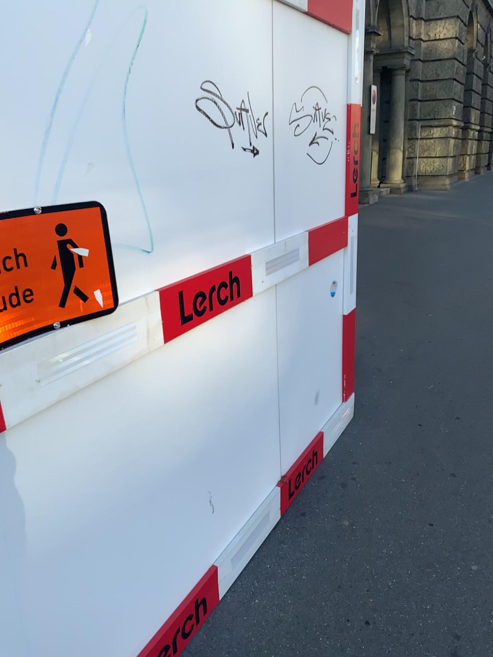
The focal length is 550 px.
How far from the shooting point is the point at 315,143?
2197mm

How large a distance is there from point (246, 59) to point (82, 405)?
116 centimetres

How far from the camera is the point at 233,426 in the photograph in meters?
1.91

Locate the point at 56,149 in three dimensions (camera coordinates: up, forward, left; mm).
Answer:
(345, 1094, 378)

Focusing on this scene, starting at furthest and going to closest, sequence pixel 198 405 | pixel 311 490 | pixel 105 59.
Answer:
1. pixel 311 490
2. pixel 198 405
3. pixel 105 59

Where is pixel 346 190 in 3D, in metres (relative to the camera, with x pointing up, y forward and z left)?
(0.62, 2.59, -0.48)

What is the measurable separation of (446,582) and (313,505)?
60cm

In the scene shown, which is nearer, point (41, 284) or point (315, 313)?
point (41, 284)

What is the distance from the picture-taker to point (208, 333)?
169cm

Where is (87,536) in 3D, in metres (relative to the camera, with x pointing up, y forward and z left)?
(-0.51, 1.30, 0.38)

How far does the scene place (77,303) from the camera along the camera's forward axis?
3.76 ft

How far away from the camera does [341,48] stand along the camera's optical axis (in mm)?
2371

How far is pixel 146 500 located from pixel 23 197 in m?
0.87

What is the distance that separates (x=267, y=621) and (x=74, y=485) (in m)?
0.92

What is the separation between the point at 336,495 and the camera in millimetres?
2383

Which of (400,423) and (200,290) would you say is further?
(400,423)

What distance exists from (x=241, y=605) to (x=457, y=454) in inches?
52.9

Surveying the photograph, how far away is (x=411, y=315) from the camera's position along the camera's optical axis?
4.62m

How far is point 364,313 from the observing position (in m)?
4.70

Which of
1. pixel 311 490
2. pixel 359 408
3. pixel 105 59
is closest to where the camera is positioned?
pixel 105 59

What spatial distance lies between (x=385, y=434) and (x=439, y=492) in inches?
20.6

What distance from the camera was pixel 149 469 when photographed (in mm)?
1494

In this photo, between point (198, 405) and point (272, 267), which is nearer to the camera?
point (198, 405)
